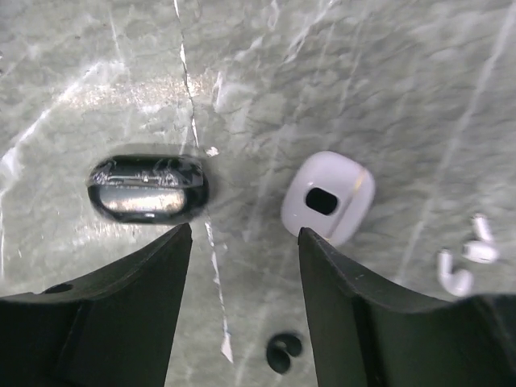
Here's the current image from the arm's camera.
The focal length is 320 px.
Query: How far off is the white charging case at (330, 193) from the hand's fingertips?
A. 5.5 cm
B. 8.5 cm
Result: A.
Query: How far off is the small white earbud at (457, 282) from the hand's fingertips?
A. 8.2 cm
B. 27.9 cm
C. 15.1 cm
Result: C.
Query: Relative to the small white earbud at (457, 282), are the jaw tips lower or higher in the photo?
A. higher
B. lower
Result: A.
